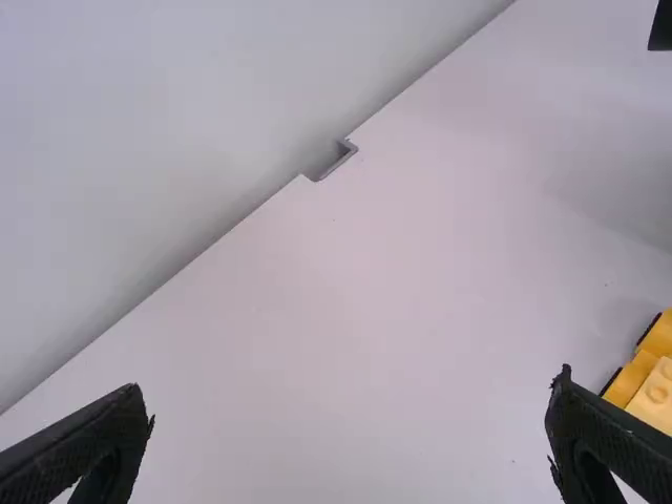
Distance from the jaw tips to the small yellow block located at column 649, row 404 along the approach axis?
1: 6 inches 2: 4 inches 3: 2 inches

2

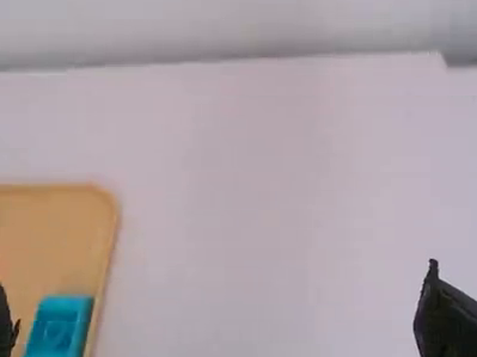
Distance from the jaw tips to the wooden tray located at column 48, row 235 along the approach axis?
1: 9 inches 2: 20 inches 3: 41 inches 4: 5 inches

1

